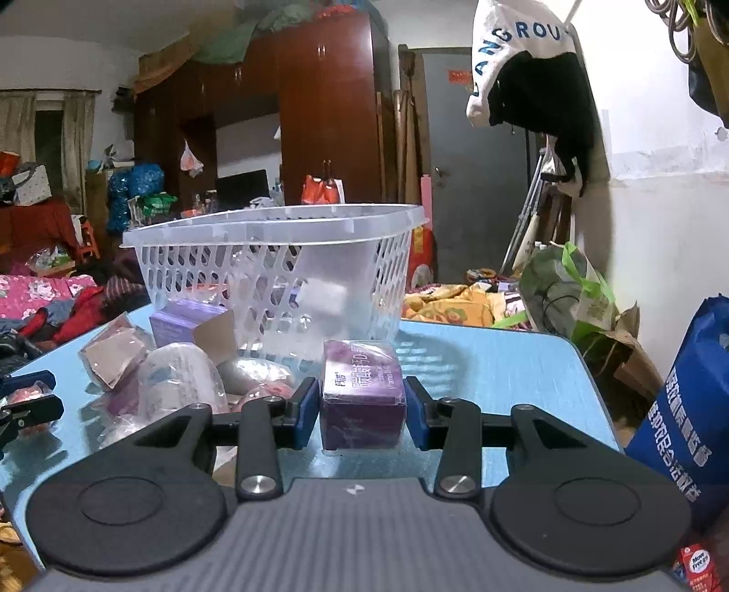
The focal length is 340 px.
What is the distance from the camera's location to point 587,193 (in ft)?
3.378

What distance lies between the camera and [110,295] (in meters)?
0.885

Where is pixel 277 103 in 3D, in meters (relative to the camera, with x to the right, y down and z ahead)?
(-0.722, -1.734, 2.501)

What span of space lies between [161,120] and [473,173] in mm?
3002

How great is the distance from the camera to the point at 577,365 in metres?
0.260

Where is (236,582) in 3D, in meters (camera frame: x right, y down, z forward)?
(-0.018, 0.039, 0.033)

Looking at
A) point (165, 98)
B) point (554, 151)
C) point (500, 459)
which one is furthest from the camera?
point (165, 98)

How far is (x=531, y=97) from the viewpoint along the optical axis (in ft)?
2.886

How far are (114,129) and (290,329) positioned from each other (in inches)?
170.11

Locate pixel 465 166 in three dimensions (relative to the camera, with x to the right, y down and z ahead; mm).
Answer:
(796, -1049, 2346)

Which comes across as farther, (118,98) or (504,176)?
(118,98)

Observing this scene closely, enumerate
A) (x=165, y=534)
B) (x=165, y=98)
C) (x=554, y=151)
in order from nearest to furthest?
1. (x=165, y=534)
2. (x=554, y=151)
3. (x=165, y=98)

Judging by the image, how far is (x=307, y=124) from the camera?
2.265 m

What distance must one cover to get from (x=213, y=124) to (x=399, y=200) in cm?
208.0

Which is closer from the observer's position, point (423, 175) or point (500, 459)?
point (500, 459)

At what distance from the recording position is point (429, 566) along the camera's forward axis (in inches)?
1.50

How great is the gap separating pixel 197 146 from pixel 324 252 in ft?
11.398

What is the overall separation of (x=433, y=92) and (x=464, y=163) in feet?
2.048

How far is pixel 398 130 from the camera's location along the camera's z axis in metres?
2.430

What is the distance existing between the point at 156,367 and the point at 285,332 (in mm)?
99

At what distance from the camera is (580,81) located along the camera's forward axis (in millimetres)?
823

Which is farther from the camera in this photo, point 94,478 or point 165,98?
point 165,98

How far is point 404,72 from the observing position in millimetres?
2385
